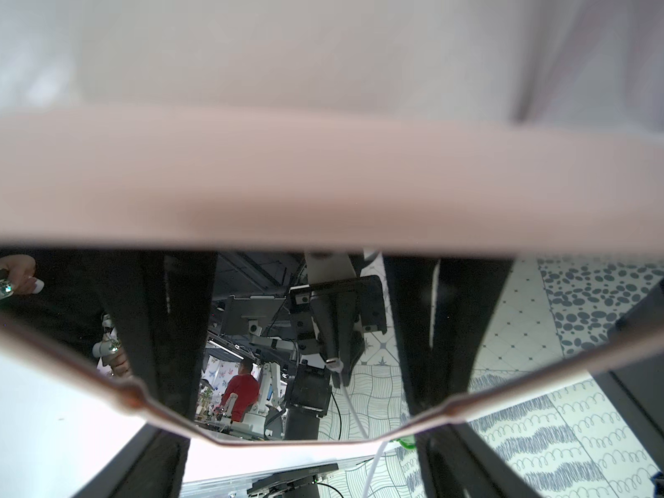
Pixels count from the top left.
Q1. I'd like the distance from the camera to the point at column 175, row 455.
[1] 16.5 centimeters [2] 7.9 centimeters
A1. 2

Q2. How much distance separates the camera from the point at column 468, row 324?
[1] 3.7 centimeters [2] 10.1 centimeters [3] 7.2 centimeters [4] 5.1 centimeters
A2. 3

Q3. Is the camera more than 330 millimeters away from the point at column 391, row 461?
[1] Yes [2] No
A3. 1

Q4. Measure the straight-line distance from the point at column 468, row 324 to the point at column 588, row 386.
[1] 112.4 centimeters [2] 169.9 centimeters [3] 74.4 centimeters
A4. 3

